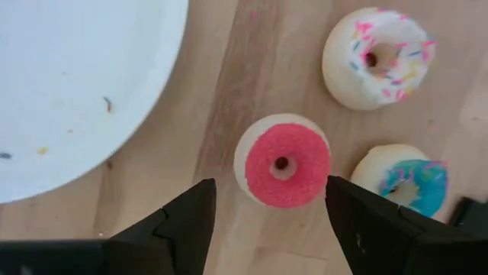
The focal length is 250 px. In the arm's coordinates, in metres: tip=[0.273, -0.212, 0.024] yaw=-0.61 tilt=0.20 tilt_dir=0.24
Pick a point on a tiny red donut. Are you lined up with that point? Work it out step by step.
Tiny red donut: at (282, 160)
Going straight down, the gripper lands at: (264, 176)
Offset right in the image ~ 0.010 m
Offset up in the image ~ 0.006 m
Image right, in the arm's axes = (cos(yaw), sin(yaw)) = (cos(-0.61), sin(-0.61)) = (0.820, -0.573)
Image up, in the arm's axes = (-sin(yaw), cos(yaw)) = (0.573, 0.820)
Move = offset right * image right + offset up * image up = 0.010 * (0.820, -0.573) + 0.006 * (0.573, 0.820) = (0.012, -0.001) m
Target = tip + move = (0.273, -0.212) + (0.012, -0.001) = (0.285, -0.213) m
Length of the move = sqrt(0.012**2 + (-0.001)**2) = 0.012 m
Lined up (within 0.02 m)? 0.012 < 0.02, so yes
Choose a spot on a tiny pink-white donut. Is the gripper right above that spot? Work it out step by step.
Tiny pink-white donut: at (379, 56)
Going straight down, the gripper lands at: (264, 176)
Offset right in the image ~ 0.061 m
Offset up in the image ~ 0.057 m
Image right, in the arm's axes = (cos(yaw), sin(yaw)) = (cos(-0.61), sin(-0.61)) = (0.820, -0.573)
Image up, in the arm's axes = (-sin(yaw), cos(yaw)) = (0.573, 0.820)
Move = offset right * image right + offset up * image up = 0.061 * (0.820, -0.573) + 0.057 * (0.573, 0.820) = (0.083, 0.012) m
Target = tip + move = (0.273, -0.212) + (0.083, 0.012) = (0.356, -0.200) m
Length of the move = sqrt(0.083**2 + 0.012**2) = 0.084 m
Lined up (within 0.02 m)? 0.084 >= 0.02, so no
